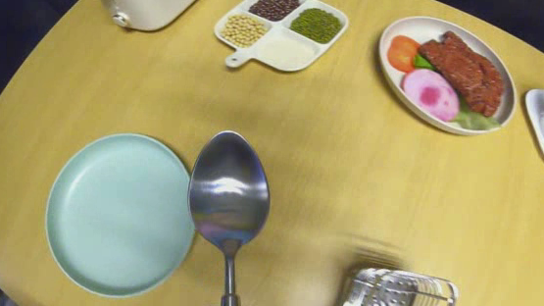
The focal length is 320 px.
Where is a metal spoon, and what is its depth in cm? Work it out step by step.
Location: (228, 190)
Edge pixels: (195, 228), (262, 228)
Apparent size = 262 − 195 = 67 px
Real size ≈ 3.3 cm
Depth = focal length × real size / apparent size = 320 × 3.3 / 67 = 15.8 cm
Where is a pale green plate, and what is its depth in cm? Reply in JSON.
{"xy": [120, 227], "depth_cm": 36.8}
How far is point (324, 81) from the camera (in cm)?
37.8
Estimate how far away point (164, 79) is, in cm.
43.1
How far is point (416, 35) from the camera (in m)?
0.365
